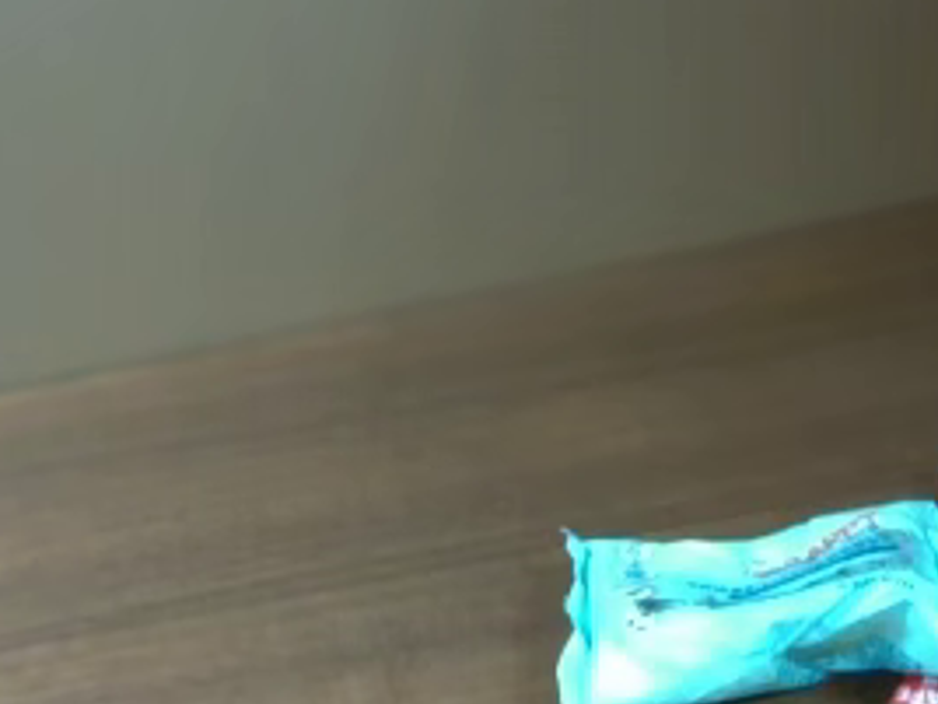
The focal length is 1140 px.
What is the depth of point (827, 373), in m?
0.51
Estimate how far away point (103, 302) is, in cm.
62.4
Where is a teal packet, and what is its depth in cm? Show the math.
Pixel: (719, 621)
Edges: (774, 535), (788, 689)
Apparent size = √((788 − 774)² + (689 − 535)²) = 155 px
True size ≈ 4.9 cm
Depth = focal length × true size ÷ apparent size = 1140 × 4.9 ÷ 155 = 36.0 cm
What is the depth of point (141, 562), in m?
0.46
